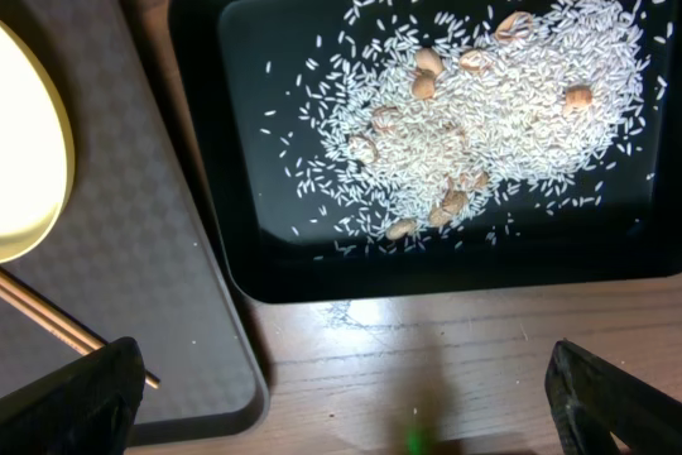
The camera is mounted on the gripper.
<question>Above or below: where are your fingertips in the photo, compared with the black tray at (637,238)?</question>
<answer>below</answer>
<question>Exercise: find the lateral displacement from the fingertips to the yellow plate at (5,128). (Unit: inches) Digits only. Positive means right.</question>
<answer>-8.9</answer>
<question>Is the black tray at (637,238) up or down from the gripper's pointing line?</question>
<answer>down</answer>
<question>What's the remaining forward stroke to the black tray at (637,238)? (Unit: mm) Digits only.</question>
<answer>158</answer>
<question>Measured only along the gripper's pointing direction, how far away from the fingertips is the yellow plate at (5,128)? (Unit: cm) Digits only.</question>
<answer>20.3</answer>
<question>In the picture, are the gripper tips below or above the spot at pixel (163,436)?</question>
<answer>above</answer>
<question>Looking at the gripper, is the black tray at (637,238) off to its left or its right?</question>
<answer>right</answer>
